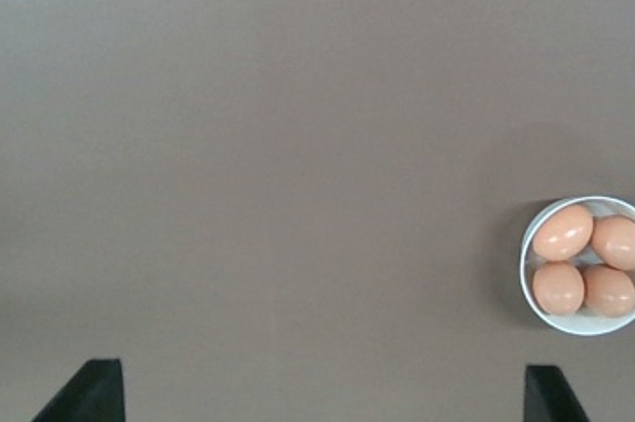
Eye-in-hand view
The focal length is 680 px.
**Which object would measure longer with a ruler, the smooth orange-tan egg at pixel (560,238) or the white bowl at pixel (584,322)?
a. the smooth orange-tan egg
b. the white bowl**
b

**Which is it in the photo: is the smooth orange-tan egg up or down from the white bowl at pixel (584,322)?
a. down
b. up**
b

